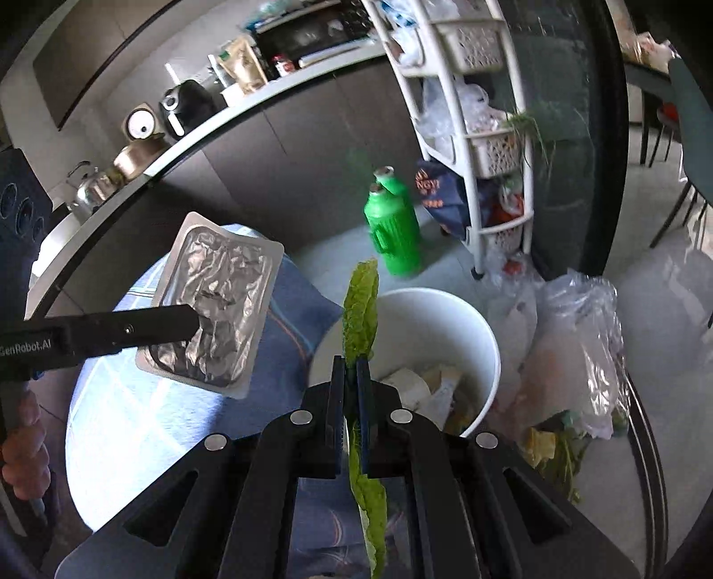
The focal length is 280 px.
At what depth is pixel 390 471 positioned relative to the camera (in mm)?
65

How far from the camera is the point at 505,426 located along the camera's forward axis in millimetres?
446

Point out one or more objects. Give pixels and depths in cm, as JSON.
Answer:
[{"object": "blue plaid cloth", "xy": [147, 419], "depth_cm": 20.3}, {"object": "bin", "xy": [468, 330], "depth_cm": 28.8}]

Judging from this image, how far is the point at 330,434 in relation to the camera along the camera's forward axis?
0.074 m

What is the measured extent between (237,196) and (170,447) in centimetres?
112.6

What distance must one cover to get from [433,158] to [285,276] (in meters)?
0.756

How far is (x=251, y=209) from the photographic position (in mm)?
1126

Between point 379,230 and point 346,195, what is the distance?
383 millimetres

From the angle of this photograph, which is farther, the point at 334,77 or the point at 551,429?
the point at 334,77

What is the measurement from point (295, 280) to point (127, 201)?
3.486 feet

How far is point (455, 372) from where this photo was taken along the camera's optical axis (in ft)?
1.204

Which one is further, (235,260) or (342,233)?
(342,233)

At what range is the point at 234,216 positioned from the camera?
113.7 centimetres

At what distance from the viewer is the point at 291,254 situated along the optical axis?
1313 mm

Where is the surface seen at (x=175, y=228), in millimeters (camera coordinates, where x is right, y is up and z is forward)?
(-826, 339, 1085)

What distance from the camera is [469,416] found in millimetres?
342

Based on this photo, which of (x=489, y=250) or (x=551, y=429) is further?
(x=489, y=250)

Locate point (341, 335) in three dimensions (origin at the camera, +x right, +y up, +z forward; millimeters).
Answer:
(-9, -44, 328)
